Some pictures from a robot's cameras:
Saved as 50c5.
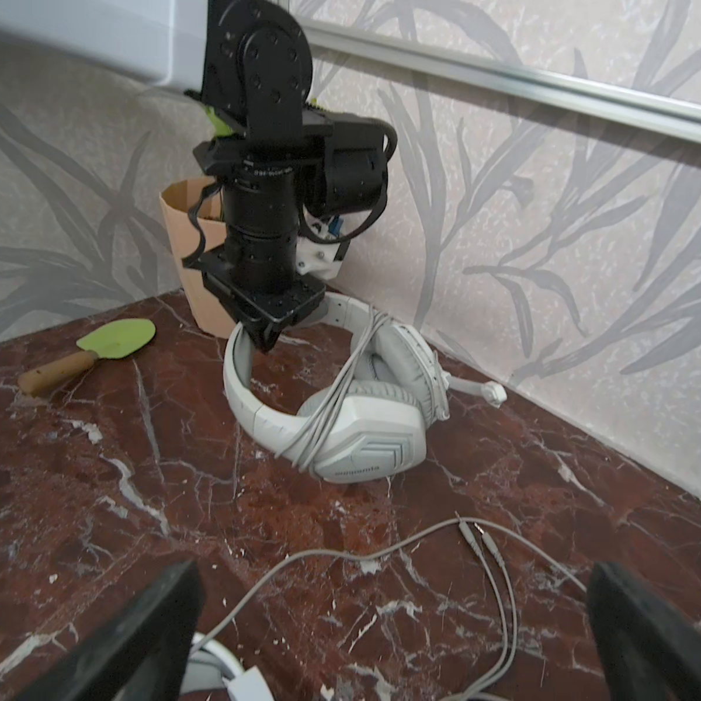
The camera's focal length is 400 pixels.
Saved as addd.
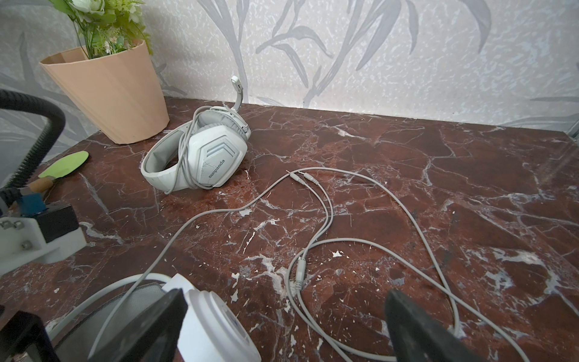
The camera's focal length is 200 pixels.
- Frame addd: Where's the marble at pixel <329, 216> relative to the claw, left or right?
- Right.
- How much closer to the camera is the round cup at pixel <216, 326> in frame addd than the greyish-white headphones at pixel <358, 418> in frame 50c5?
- 6.3 inches.
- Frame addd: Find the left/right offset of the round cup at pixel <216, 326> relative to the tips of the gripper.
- 1.9 inches to the left.
